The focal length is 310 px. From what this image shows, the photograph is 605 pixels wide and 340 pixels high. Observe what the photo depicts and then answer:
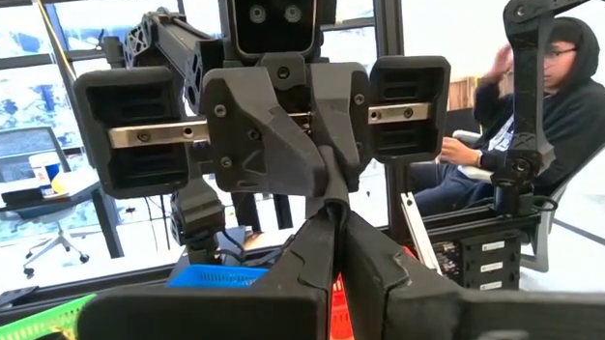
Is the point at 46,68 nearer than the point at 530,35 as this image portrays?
No

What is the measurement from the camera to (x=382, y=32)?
1.557 ft

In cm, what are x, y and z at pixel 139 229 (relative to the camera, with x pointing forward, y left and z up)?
(221.0, 115.2, -42.0)

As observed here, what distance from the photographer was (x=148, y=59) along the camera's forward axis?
0.437 metres

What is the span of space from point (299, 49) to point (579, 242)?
7.917 ft

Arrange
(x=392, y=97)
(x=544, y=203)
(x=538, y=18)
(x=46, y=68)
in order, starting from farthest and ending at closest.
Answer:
(x=46, y=68), (x=544, y=203), (x=538, y=18), (x=392, y=97)

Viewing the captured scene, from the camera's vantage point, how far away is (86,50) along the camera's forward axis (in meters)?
2.719

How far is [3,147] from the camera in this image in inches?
99.63

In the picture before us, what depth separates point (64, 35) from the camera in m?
2.661

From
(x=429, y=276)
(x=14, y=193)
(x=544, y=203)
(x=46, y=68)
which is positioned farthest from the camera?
(x=46, y=68)

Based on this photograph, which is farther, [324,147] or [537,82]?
[537,82]

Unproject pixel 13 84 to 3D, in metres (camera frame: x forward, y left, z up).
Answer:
(2.726, 2.519, 0.745)

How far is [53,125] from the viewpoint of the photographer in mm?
2851

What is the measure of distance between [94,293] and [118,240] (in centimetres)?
166.5

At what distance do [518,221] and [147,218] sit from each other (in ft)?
7.532

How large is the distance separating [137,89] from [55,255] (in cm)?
322.0

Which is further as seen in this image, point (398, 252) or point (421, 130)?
point (421, 130)

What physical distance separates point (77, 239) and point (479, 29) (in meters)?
3.742

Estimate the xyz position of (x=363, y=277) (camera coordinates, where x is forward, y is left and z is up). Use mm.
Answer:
(73, -14, -25)

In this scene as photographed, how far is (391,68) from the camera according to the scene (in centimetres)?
17.2

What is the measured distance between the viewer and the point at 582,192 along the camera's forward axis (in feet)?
8.051

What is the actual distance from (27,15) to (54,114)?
2.676ft

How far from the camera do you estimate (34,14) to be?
263.6 cm
